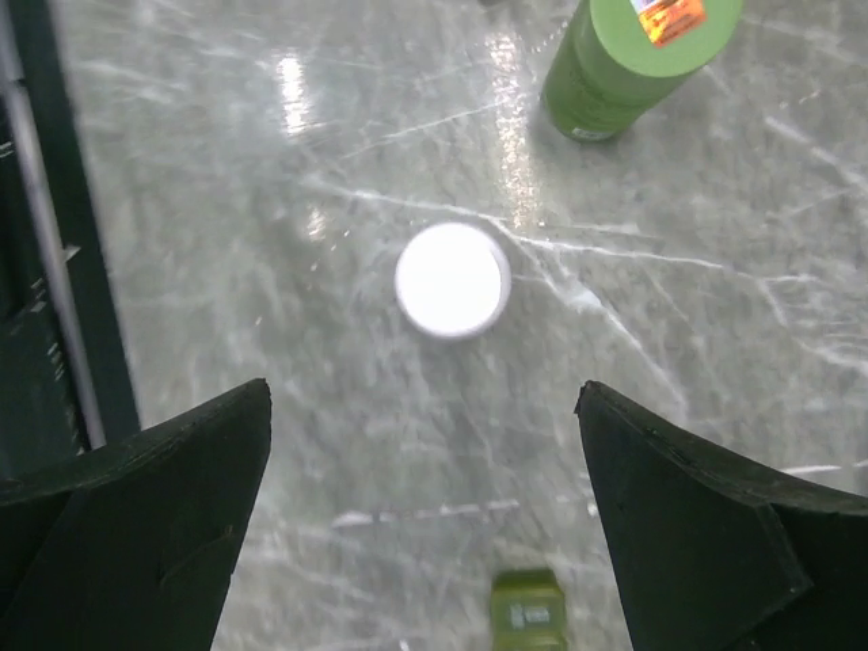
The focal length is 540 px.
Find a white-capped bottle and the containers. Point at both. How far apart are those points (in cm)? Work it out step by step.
White-capped bottle: pixel (453, 281), depth ≈ 20.3 cm
Containers: pixel (528, 619), depth ≈ 29.0 cm
Offset in the image plane ≈ 18.3 cm
Depth offset = 29.0 − 20.3 = 8.7 cm
Total distance = √(offset in the image plane² + depth offset²) = √(18.3² + 8.7²) = 20.3 cm
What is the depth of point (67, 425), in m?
0.311
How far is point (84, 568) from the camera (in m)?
0.072
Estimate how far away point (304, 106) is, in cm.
28.1
